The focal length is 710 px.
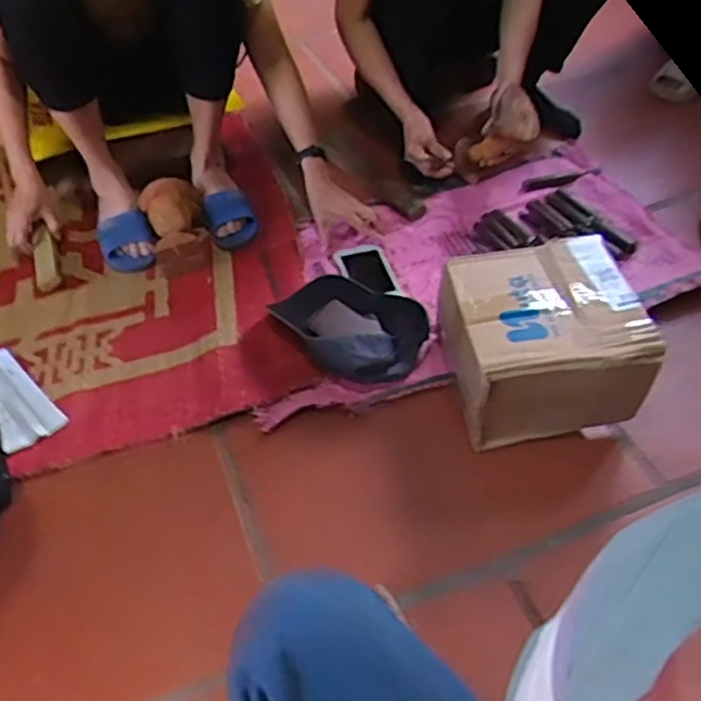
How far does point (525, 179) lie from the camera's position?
1330mm

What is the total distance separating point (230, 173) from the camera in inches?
53.95

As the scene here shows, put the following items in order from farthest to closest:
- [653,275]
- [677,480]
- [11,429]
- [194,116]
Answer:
[194,116], [653,275], [11,429], [677,480]

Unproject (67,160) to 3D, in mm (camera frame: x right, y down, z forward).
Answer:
(-530, -357, 1327)

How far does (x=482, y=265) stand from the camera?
37.10 inches

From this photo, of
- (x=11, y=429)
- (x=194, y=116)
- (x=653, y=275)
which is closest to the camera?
(x=11, y=429)

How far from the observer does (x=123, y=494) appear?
2.957 feet

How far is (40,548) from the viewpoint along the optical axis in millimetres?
845

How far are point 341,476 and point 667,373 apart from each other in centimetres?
50.1

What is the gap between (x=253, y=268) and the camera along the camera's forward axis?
46.96 inches

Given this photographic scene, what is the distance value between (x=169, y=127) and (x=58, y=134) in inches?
7.91

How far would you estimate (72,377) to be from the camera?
1.070 metres

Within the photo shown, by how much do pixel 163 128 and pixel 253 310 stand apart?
0.463 meters

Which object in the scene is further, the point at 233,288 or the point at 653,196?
the point at 653,196

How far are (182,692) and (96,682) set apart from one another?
0.130 m

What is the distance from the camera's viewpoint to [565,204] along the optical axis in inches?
49.00

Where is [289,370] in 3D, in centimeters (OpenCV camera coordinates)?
(-9.0, 3.0, 104.1)

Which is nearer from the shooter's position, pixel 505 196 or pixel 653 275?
pixel 653 275

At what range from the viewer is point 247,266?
1197 mm

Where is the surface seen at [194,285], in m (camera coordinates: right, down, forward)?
(-0.264, -0.109, 1.200)

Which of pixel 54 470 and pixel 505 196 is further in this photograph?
pixel 505 196

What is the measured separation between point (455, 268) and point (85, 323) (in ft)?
1.994

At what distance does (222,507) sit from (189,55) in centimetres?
72.9
